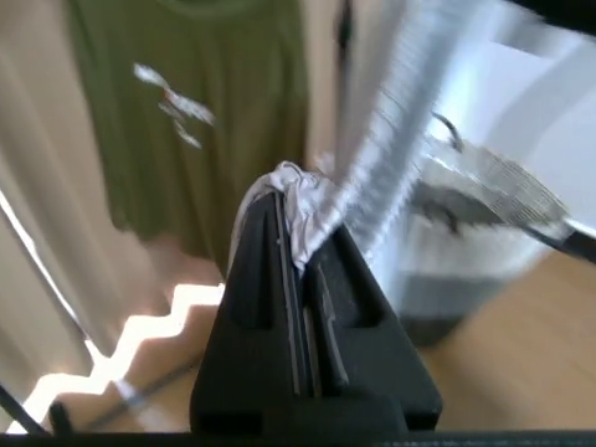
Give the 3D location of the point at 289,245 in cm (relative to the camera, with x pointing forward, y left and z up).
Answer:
(10.1, 0.2, -0.5)

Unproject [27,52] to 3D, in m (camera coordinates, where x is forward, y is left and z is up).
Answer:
(0.591, 0.420, 0.266)

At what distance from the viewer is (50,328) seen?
2.777ft

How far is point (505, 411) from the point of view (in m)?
1.01

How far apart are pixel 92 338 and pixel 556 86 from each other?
4.836 feet

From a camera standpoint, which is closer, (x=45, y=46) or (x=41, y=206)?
(x=45, y=46)

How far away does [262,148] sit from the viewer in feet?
1.46

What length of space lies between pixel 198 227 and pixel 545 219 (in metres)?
0.73

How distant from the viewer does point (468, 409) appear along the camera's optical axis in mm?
1007

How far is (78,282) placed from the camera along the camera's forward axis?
0.84 m

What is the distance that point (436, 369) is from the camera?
108.5cm

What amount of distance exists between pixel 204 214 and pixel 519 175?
712 mm

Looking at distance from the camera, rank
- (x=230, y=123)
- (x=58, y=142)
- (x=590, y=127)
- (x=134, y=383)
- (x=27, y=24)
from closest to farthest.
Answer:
(x=230, y=123) < (x=27, y=24) < (x=58, y=142) < (x=134, y=383) < (x=590, y=127)

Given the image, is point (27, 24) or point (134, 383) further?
point (134, 383)

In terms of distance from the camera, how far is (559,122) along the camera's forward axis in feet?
4.28

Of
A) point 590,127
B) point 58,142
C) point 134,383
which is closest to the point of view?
point 58,142

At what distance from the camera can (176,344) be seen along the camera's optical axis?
107.4 centimetres

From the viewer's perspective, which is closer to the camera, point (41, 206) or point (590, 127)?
point (41, 206)

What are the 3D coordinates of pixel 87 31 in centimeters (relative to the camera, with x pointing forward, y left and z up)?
(50.0, 27.3, 24.9)

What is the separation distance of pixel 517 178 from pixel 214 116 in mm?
741

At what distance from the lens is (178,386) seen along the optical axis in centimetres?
98.7

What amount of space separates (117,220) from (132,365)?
17.88 inches

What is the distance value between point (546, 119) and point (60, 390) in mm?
1593
